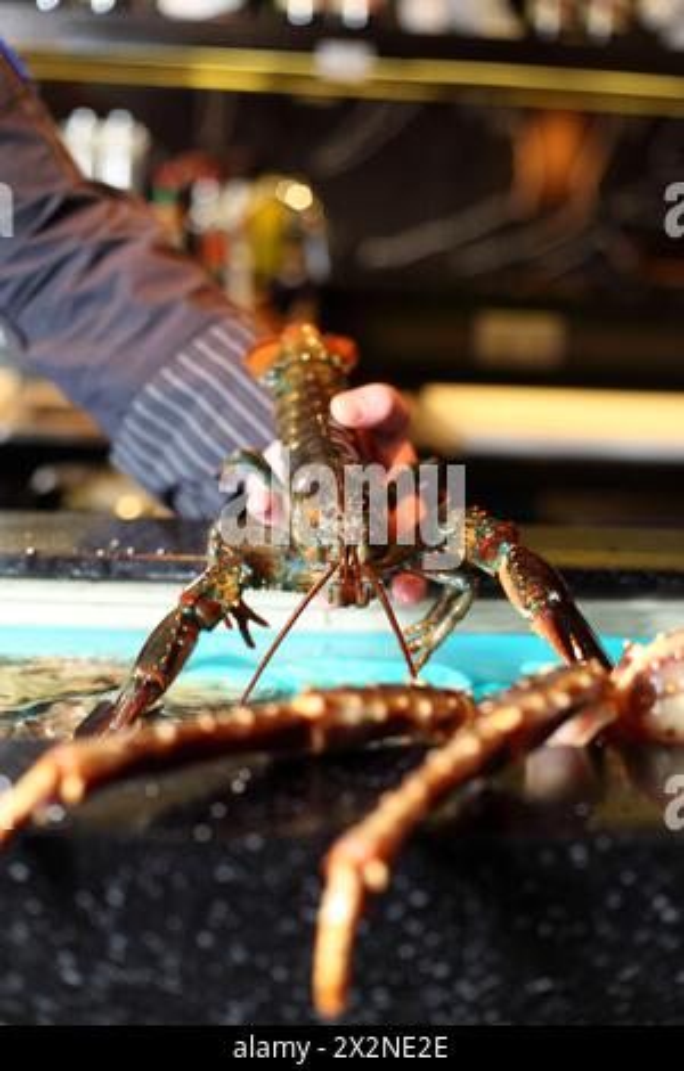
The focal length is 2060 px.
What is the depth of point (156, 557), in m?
1.312
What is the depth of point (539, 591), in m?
1.096
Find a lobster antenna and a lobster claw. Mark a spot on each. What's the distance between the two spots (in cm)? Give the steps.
Lobster antenna: at (288, 627), depth ≈ 108.6 cm
Lobster claw: at (550, 607), depth ≈ 108.7 cm
Offset in the image plane ≈ 13.8 cm
Depth offset = 108.7 - 108.6 = 0.1 cm
Distance = √(offset in the image plane² + depth offset²) = √(13.8² + 0.1²) = 13.8 cm
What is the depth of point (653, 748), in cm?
93.3
